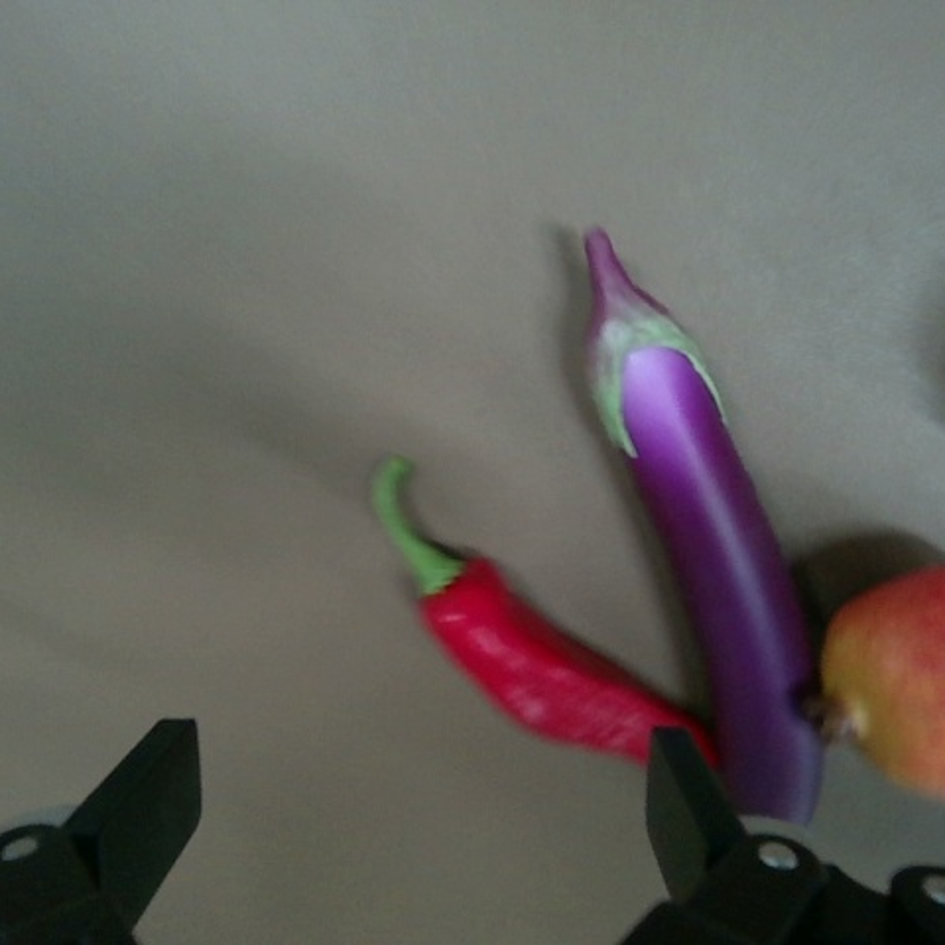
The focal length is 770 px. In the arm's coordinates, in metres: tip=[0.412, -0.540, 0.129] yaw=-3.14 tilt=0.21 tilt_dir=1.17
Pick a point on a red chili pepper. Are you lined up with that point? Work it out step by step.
Red chili pepper: pixel (538, 674)
Where the gripper would land: (474, 542)
Error right in the picture ≈ 0.025 m
Error up in the picture ≈ -0.048 m
Picture right, in the arm's axes = (cos(yaw), sin(yaw)) = (cos(-3.14), sin(-3.14)) = (-1.000, -0.002)
Picture up, in the arm's axes = (-sin(yaw), cos(yaw)) = (0.002, -1.000)
Move = error right × picture right + error up × picture up = 0.025 × (-1.000, -0.002) + (-0.048) × (0.002, -1.000) = (-0.025, 0.048) m
Target = tip + move = (0.412, -0.540) + (-0.025, 0.048) = (0.387, -0.492) m
Distance to move = √((-0.025)² + 0.048²) = 0.054 m
Lined up (within 0.02 m)? 0.054 ≥ 0.02, so no
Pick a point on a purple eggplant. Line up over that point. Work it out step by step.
Purple eggplant: pixel (656, 394)
Where the gripper would land: (474, 542)
Error right in the picture ≈ 0.062 m
Error up in the picture ≈ 0.063 m
Picture right, in the arm's axes = (cos(yaw), sin(yaw)) = (cos(-3.14), sin(-3.14)) = (-1.000, -0.002)
Picture up, in the arm's axes = (-sin(yaw), cos(yaw)) = (0.002, -1.000)
Move = error right × picture right + error up × picture up = 0.062 × (-1.000, -0.002) + 0.063 × (0.002, -1.000) = (-0.062, -0.063) m
Target = tip + move = (0.412, -0.540) + (-0.062, -0.063) = (0.350, -0.603) m
Distance to move = √((-0.062)² + (-0.063)²) = 0.088 m
Lined up to begin with (within 0.02 m)? 0.088 ≥ 0.02, so no
